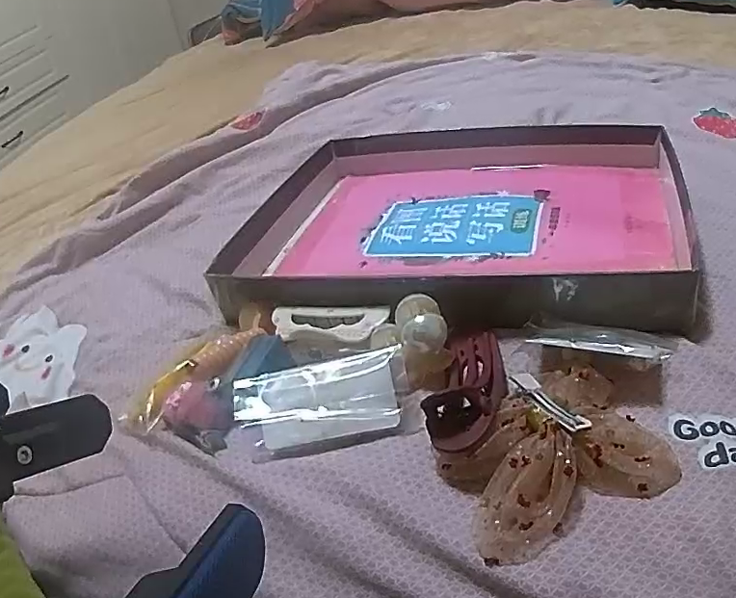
<question>Give a pixel on a shallow dark box, and its distance along the optical axis in cm.</question>
<answer>[454, 299], 32.7cm</answer>
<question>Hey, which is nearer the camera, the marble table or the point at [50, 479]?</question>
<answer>This photo doesn't show any marble table.</answer>
<question>Can you estimate how far the point at [304, 482] is from the point at [547, 21] (cm)?</question>
<answer>Approximately 107.6cm.</answer>
<question>Locate a spotted brown bow with one point.</question>
<answer>[560, 468]</answer>
